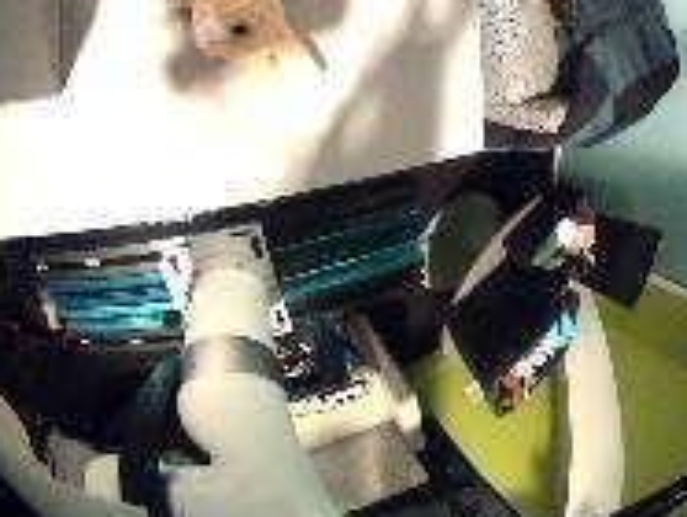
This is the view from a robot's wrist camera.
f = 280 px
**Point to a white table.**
(x=197, y=116)

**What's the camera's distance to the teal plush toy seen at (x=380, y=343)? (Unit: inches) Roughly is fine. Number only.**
can't see any teal plush toy

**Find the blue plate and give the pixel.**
not in frame

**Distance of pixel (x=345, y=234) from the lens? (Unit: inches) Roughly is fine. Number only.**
16

